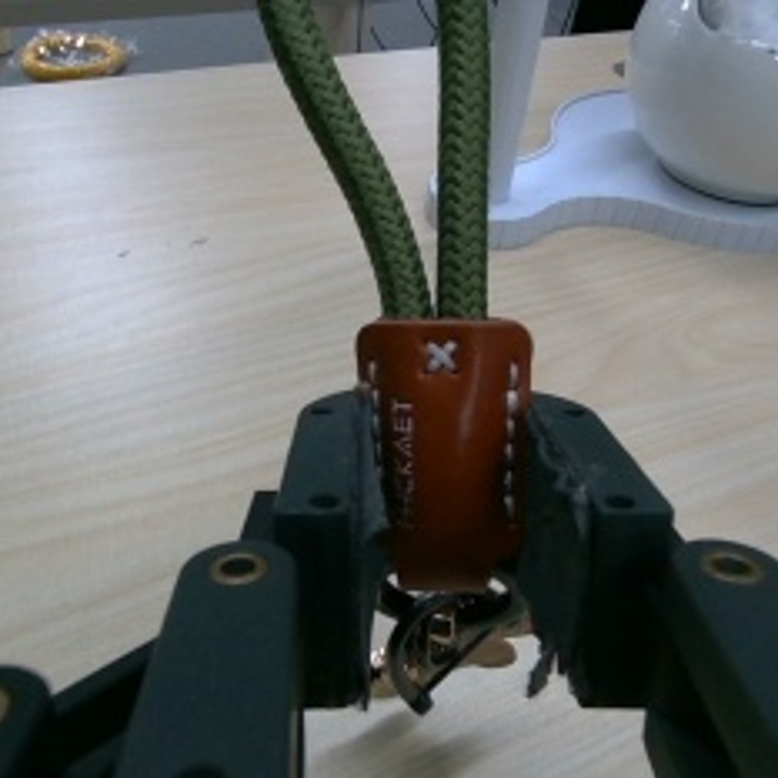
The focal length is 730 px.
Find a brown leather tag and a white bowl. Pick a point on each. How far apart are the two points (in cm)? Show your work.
Brown leather tag: pixel (442, 368), depth ≈ 9.3 cm
White bowl: pixel (749, 141), depth ≈ 31.9 cm
Offset in the image plane ≈ 18.9 cm
Depth offset = 31.9 − 9.3 = 22.6 cm
Distance = √(offset in the image plane² + depth offset²) = √(18.9² + 22.6²) = 29.5 cm
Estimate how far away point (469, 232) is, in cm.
9.7
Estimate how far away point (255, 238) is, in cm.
32.6
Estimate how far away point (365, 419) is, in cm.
9.7
